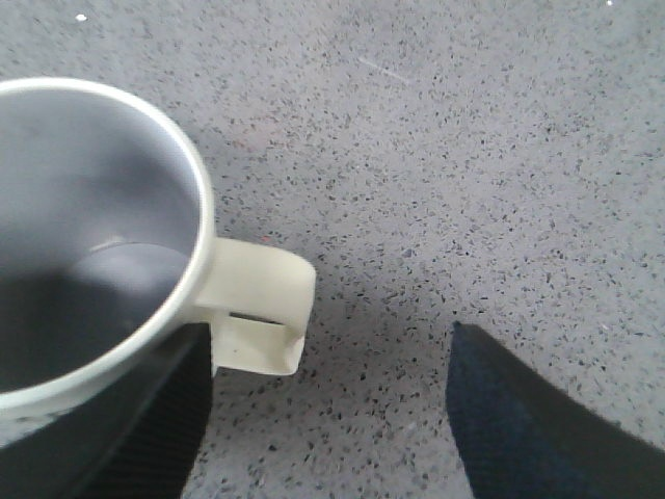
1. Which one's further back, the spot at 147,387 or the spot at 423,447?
The spot at 423,447.
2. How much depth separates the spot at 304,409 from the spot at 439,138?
About 6.5 centimeters.
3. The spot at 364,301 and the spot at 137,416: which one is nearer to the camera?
The spot at 137,416.
